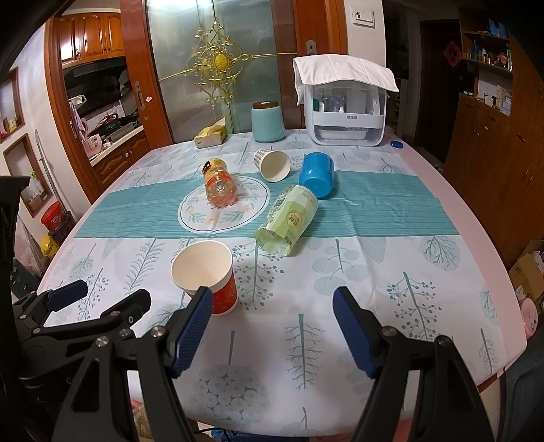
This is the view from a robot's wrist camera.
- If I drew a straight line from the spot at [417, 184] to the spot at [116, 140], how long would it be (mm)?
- 2003 mm
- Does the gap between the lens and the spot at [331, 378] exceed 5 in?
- yes
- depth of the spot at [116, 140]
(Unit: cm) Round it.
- 126 cm
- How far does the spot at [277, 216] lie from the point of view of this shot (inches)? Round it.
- 11 in
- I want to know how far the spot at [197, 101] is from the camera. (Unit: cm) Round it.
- 72 cm
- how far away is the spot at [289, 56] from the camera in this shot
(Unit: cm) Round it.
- 59 cm
